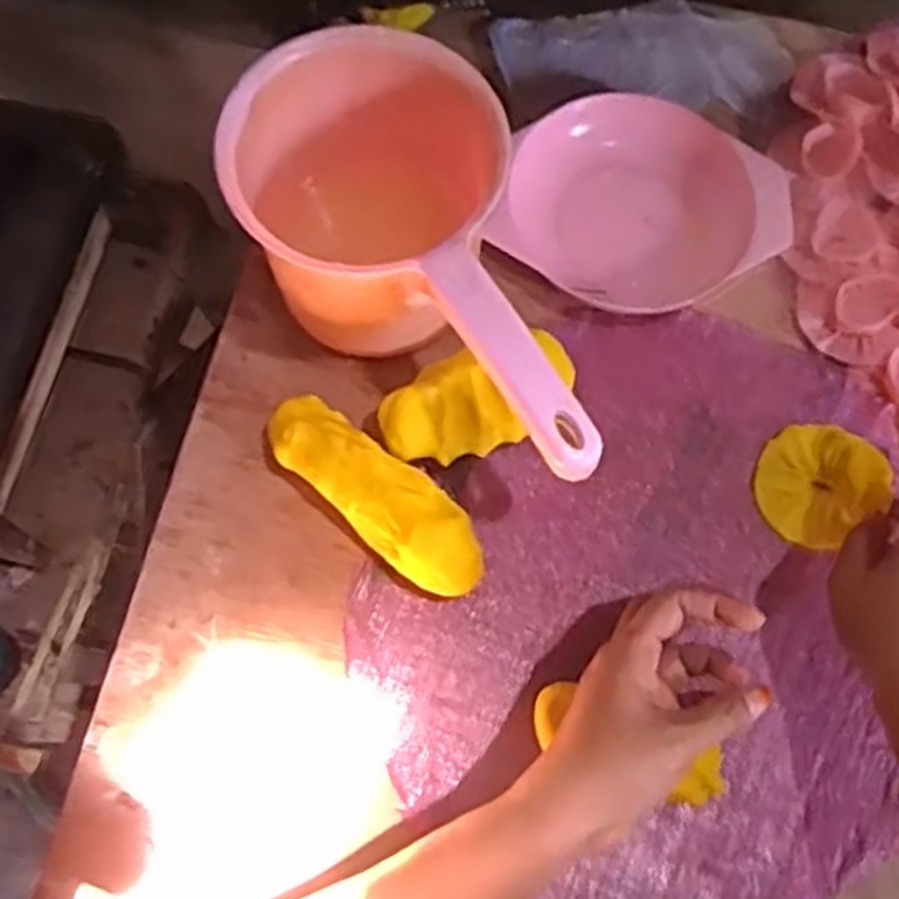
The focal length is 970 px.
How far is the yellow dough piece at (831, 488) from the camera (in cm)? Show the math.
Edges: (752, 488), (893, 488)
Real size ≈ 8.2 cm
Size in pixels = 893 − 752 = 141 px
Depth = focal length × real size / size in pixels = 970 × 8.2 / 141 = 56.4 cm
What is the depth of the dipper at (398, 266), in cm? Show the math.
Edges: (429, 39), (559, 478)
Real size ≈ 24.3 cm
Size in pixels = √((559 − 429)² + (478 − 39)²) = 458 px
Depth = focal length × real size / size in pixels = 970 × 24.3 / 458 = 51.5 cm
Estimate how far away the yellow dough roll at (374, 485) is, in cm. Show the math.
Edges: (280, 405), (477, 586)
Real size ≈ 14.4 cm
Size in pixels = √((477 − 280)² + (586 − 405)²) = 268 px
Depth = focal length × real size / size in pixels = 970 × 14.4 / 268 = 52.1 cm
